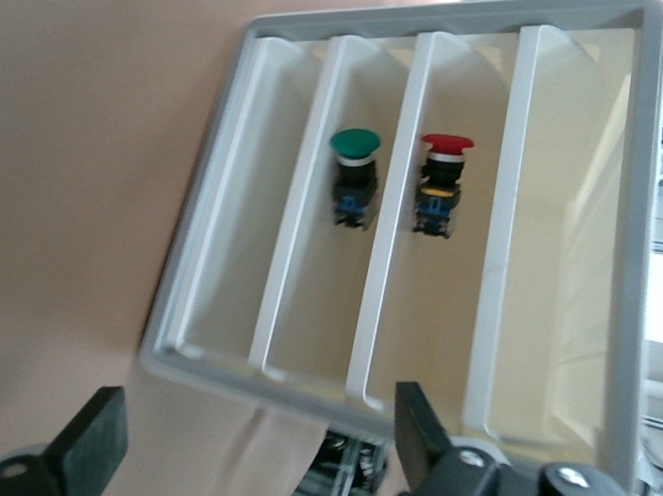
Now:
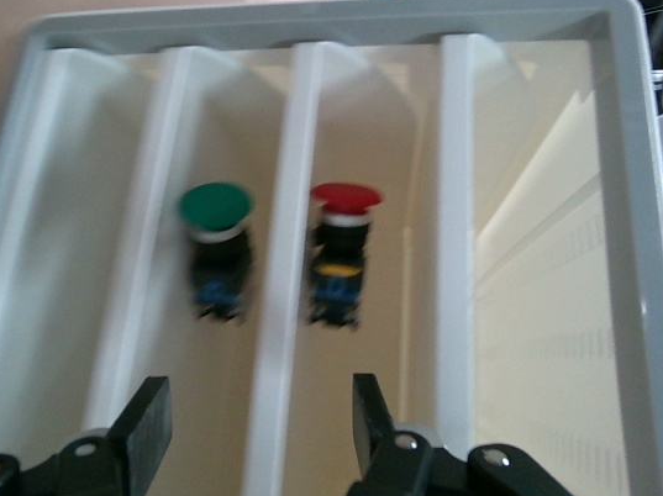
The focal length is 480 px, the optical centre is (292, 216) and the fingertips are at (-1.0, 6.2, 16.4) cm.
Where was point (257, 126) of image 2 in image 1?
[388, 90]
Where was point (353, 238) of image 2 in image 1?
[451, 171]
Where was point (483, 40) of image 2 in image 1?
[552, 29]
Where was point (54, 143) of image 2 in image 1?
[257, 102]
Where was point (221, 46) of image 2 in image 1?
[368, 35]
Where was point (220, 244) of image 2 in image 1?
[356, 168]
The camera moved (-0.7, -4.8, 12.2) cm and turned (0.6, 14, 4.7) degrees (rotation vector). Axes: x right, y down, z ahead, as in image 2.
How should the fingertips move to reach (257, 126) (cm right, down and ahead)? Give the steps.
In image 1: (388, 90)
Lens distortion: small
Corrected for the turn = (388, 90) rotated by (-0.6, -14, -4.7) degrees = (259, 95)
Disparity in y = 95 − 126 = -31 px
Pixels from centre = 95 − 216 = -121 px
Depth = (focal length × move down − pixels from centre × move ahead) / disparity = (480 × (-4.8) − (-121) × 12.2) / (-31) = (-2304 − (-1476.2)) / (-31) = -827.8 / (-31) = 26.7 cm
Right of the camera = (x − centre x) × depth / focal length = (257 − 292) × 26.7 / 480 = -1.9 cm
Down from the camera = (y − centre y) × depth / focal length = (126 − 216) × 26.7 / 480 = -5.0 cm
From the fingertips = (right, down, depth) − fingertips = (-1.9, -5.0, 26.7) − (-1.0, 6.2, 16.4) = (-0.9, -11.2, 10.3) cm
If I closed now, would that point be between the fingertips? no
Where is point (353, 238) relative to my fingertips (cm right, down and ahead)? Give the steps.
In image 1: (451, 171)
Lens distortion: small
Corrected for the turn = (451, 171) rotated by (-0.6, -14, -4.7) degrees = (325, 171)
Disparity in y = 171 − 238 = -67 px
Pixels from centre = 171 − 216 = -45 px
Depth = (focal length × move down − pixels from centre × move ahead) / disparity = (480 × (-4.8) − (-45) × 12.2) / (-67) = (-2304 − (-549)) / (-67) = -1755 / (-67) = 26.2 cm
Right of the camera = (x − centre x) × depth / focal length = (353 − 292) × 26.2 / 480 = 3.3 cm
Down from the camera = (y − centre y) × depth / focal length = (238 − 216) × 26.2 / 480 = 1.2 cm
From the fingertips = (right, down, depth) − fingertips = (3.3, 1.2, 26.2) − (-1.0, 6.2, 16.4) = (4.3, -5.0, 9.8) cm
If I closed now, would that point be between the fingertips? no
